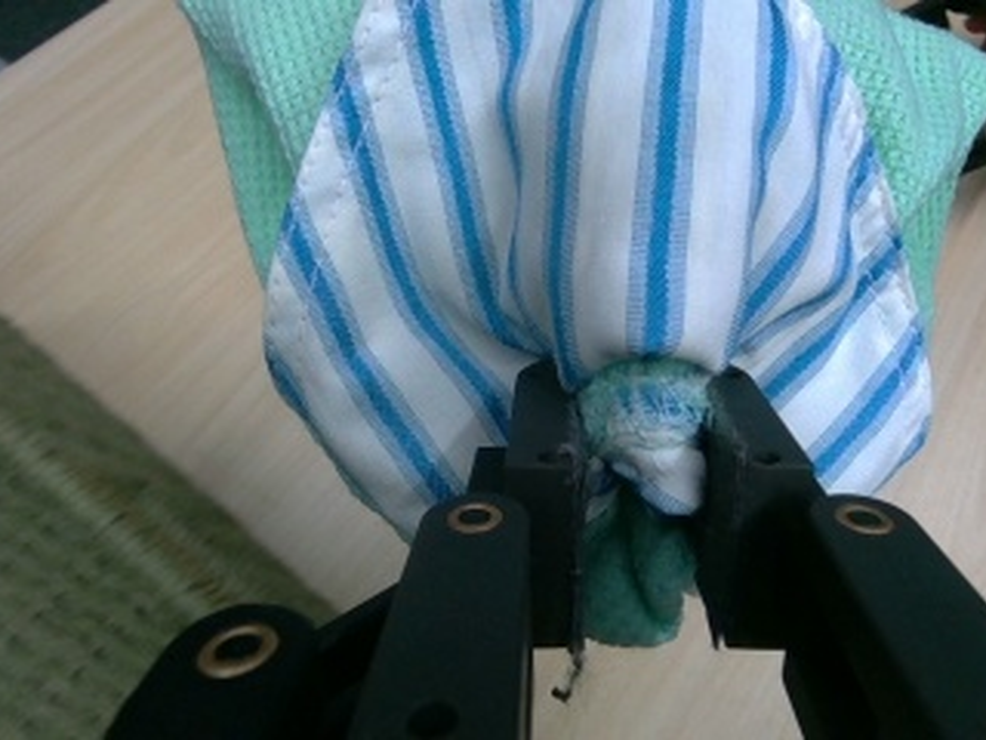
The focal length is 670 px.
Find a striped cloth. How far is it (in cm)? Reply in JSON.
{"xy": [596, 198], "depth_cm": 8.0}
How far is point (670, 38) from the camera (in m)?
0.08
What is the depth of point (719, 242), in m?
0.08
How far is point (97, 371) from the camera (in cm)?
29.2
